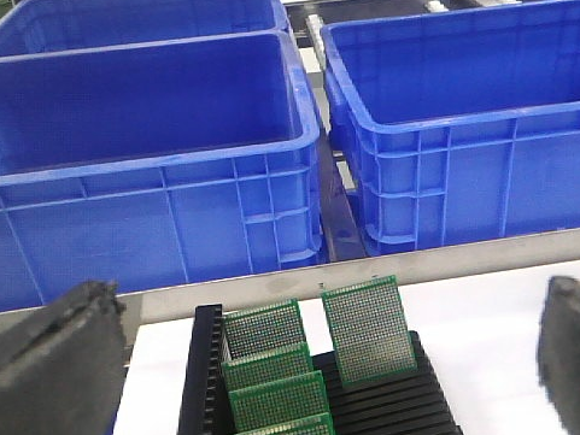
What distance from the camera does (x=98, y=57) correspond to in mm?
765

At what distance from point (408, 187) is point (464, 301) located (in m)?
0.126

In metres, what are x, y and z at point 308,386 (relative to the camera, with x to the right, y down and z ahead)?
(0.012, 0.106, 0.380)

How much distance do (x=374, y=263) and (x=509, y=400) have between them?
0.622 feet

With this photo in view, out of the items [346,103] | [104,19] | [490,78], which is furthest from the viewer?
[104,19]

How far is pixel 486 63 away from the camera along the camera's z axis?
0.814 m

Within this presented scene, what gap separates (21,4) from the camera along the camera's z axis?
986 mm

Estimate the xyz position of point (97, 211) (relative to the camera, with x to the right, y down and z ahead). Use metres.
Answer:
(-0.173, -0.006, 0.546)

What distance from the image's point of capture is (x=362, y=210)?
63.5cm

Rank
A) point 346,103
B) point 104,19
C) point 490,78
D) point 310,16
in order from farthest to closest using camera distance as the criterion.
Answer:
point 310,16
point 104,19
point 490,78
point 346,103

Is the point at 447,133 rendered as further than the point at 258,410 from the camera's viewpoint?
Yes

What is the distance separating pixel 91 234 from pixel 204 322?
0.580 ft

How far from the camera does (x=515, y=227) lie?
24.11 inches

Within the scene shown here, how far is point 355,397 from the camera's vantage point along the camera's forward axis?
1.465 ft

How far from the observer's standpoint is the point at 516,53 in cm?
81.0

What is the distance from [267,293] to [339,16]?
3.097 feet

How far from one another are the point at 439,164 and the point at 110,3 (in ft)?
2.381

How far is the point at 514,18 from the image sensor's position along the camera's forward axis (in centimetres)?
78.3

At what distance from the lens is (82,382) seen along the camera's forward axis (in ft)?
0.307

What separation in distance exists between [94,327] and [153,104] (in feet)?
2.450

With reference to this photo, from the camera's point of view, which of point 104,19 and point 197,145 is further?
point 104,19

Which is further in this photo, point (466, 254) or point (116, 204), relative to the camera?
point (466, 254)

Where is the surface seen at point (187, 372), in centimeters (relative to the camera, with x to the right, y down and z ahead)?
(-6.7, 10.2, 40.2)
